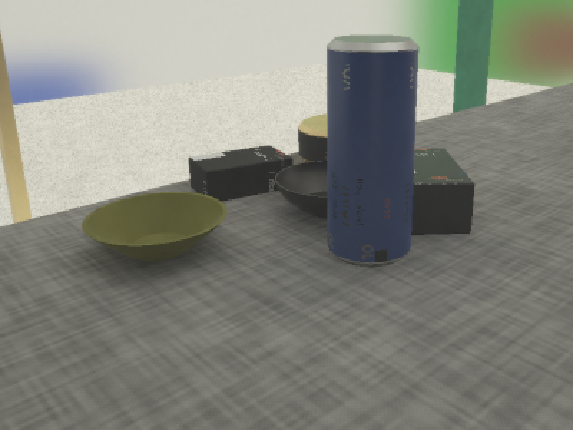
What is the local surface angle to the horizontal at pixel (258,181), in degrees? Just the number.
90
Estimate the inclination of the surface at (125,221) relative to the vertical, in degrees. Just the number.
49
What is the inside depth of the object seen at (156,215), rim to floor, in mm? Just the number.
20
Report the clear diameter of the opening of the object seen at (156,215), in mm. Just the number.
83
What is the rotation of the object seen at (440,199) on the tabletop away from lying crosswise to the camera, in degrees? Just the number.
89
